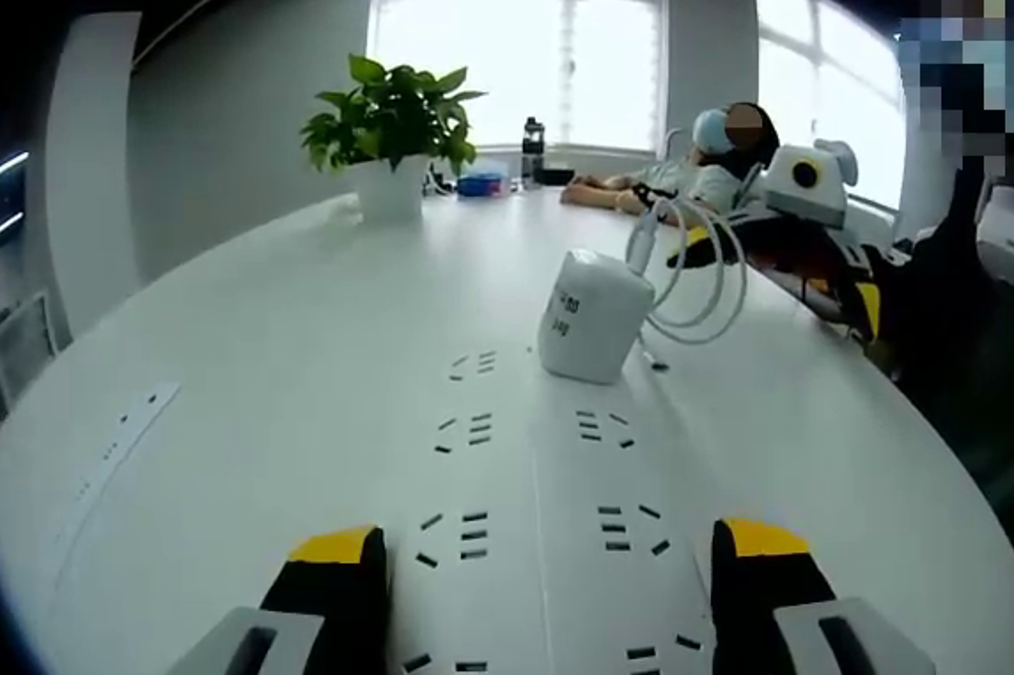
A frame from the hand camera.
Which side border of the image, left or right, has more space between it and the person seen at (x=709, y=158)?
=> Left
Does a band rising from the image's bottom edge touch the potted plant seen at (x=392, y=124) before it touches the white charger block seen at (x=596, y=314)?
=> No
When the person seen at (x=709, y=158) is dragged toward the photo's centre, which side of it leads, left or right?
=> Left
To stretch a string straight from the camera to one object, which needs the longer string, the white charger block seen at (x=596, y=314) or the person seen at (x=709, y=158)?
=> The person
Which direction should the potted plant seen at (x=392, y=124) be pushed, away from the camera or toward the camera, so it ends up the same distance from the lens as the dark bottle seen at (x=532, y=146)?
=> Away from the camera
